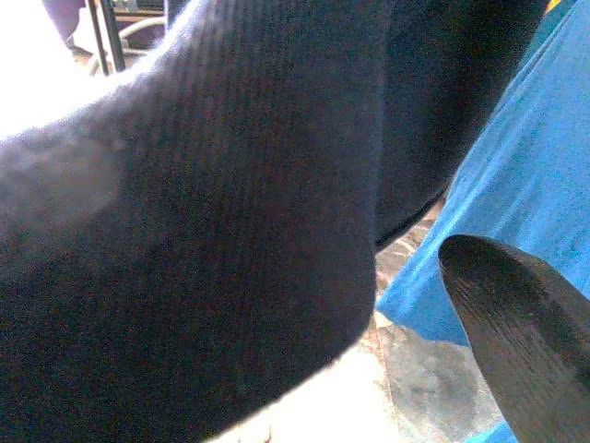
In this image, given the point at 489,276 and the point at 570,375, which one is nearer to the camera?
the point at 570,375

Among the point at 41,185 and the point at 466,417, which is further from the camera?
the point at 466,417

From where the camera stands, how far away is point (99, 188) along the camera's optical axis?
61mm

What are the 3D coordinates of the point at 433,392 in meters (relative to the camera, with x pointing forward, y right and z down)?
(0.752, 0.277, 0.352)

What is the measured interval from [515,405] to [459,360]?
2.796 ft

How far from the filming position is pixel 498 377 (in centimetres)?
7.4

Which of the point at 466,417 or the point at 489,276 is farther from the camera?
the point at 466,417

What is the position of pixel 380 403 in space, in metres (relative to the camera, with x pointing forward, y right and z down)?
(0.719, 0.161, 0.357)

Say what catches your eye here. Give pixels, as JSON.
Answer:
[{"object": "dark garment", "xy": [203, 213]}]

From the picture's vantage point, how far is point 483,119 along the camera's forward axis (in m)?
0.11

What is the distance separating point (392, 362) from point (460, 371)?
15.3 centimetres

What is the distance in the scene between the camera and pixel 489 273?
0.08 metres

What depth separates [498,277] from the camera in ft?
0.26

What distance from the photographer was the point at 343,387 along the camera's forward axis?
0.73m

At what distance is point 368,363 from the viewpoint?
2.527ft

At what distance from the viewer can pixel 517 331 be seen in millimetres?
70
